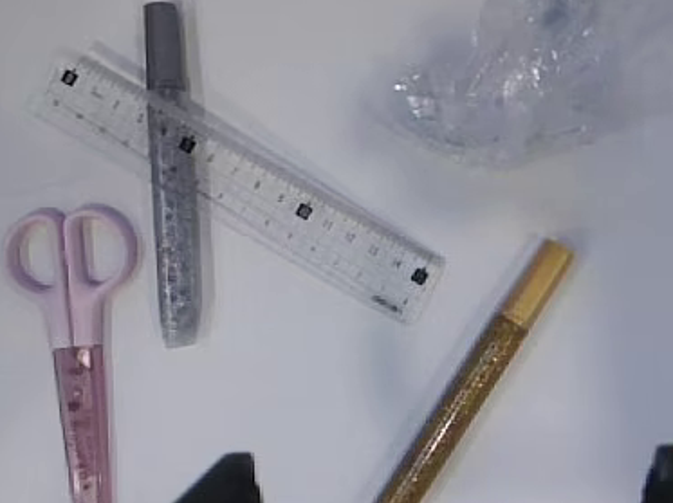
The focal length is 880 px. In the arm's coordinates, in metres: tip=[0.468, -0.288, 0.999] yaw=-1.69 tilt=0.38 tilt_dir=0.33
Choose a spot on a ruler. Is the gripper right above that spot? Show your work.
Ruler: at (260, 195)
Going straight down, the gripper lands at: (531, 313)
Offset right in the image ~ -0.103 m
Offset up in the image ~ 0.043 m
Image right, in the arm's axes = (cos(yaw), sin(yaw)) = (cos(-1.69), sin(-1.69)) = (-0.119, -0.993)
Image up, in the arm's axes = (-sin(yaw), cos(yaw)) = (0.993, -0.119)
Move = offset right * image right + offset up * image up = -0.103 * (-0.119, -0.993) + 0.043 * (0.993, -0.119) = (0.055, 0.097) m
Target = tip + move = (0.468, -0.288) + (0.055, 0.097) = (0.523, -0.191) m
Distance to move = sqrt(0.055**2 + 0.097**2) = 0.112 m
Lined up (within 0.02 m)? 0.112 >= 0.02, so no
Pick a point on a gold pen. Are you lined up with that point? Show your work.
Gold pen: at (460, 402)
Going straight down, the gripper lands at: (531, 313)
Offset right in the image ~ -0.025 m
Offset up in the image ~ -0.033 m
Image right, in the arm's axes = (cos(yaw), sin(yaw)) = (cos(-1.69), sin(-1.69)) = (-0.119, -0.993)
Image up, in the arm's axes = (-sin(yaw), cos(yaw)) = (0.993, -0.119)
Move = offset right * image right + offset up * image up = -0.025 * (-0.119, -0.993) + (-0.033) * (0.993, -0.119) = (-0.030, 0.029) m
Target = tip + move = (0.468, -0.288) + (-0.030, 0.029) = (0.438, -0.259) m
Distance to move = sqrt((-0.030)**2 + 0.029**2) = 0.042 m
Lined up (within 0.02 m)? 0.042 >= 0.02, so no
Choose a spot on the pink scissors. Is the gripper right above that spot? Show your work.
Pink scissors: at (73, 303)
Going straight down, the gripper lands at: (531, 313)
Offset right in the image ~ -0.179 m
Offset up in the image ~ 0.001 m
Image right, in the arm's axes = (cos(yaw), sin(yaw)) = (cos(-1.69), sin(-1.69)) = (-0.119, -0.993)
Image up, in the arm's axes = (-sin(yaw), cos(yaw)) = (0.993, -0.119)
Move = offset right * image right + offset up * image up = -0.179 * (-0.119, -0.993) + 0.001 * (0.993, -0.119) = (0.022, 0.178) m
Target = tip + move = (0.468, -0.288) + (0.022, 0.178) = (0.490, -0.110) m
Distance to move = sqrt(0.022**2 + 0.178**2) = 0.179 m
Lined up (within 0.02 m)? 0.179 >= 0.02, so no
